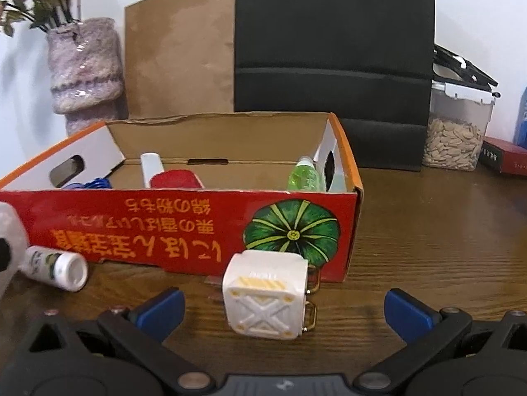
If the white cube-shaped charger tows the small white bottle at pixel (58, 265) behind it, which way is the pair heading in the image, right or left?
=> Right.
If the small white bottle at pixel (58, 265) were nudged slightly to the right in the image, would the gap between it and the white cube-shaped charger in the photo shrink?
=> Yes.
